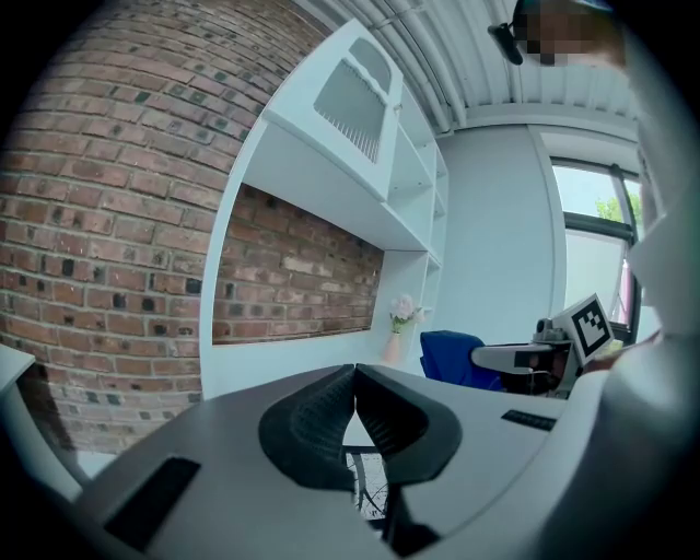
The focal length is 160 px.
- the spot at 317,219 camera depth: 61.0cm.
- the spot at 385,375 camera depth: 9.2cm.
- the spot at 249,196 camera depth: 41.5cm.
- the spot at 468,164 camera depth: 103.6cm.
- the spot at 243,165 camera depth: 15.9cm.
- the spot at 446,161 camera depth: 114.6cm.
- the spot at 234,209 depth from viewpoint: 39.1cm.
